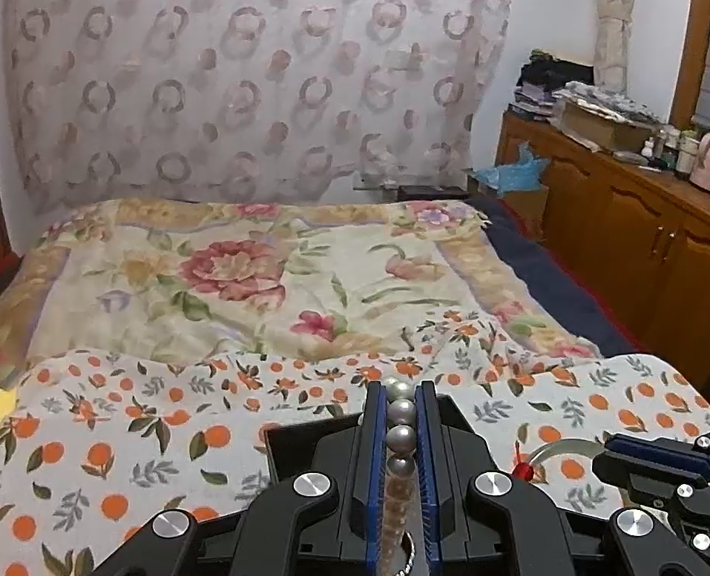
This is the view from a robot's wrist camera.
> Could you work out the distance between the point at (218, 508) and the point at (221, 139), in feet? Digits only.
6.2
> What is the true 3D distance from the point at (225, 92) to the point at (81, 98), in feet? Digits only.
2.2
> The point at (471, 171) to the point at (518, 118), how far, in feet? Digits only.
1.2
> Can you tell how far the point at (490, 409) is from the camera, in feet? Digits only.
1.2
